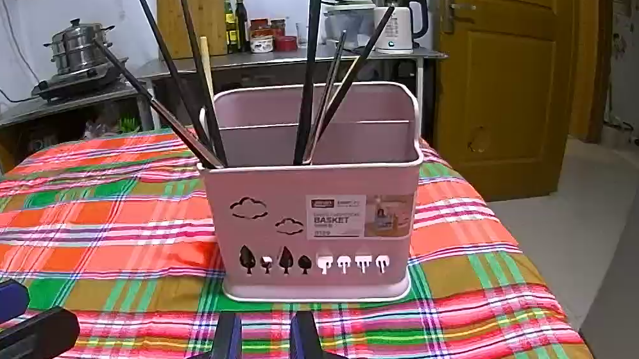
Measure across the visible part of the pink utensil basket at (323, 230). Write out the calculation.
Actual size ≈ 13.5 cm
Opposite edges: (206, 192), (416, 192)
Apparent size = 416 − 206 = 210 px
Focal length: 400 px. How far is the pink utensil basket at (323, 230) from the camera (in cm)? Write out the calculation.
Distance = focal length × actual size ÷ apparent size = 400 × 13.5 ÷ 210 = 25.7 cm
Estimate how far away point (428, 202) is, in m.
0.386
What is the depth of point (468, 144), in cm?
153.8
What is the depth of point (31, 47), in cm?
156.2
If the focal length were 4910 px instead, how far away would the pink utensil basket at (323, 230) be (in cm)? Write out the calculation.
Distance = focal length × actual size ÷ apparent size = 4910 × 13.5 ÷ 210 = 315.6 cm
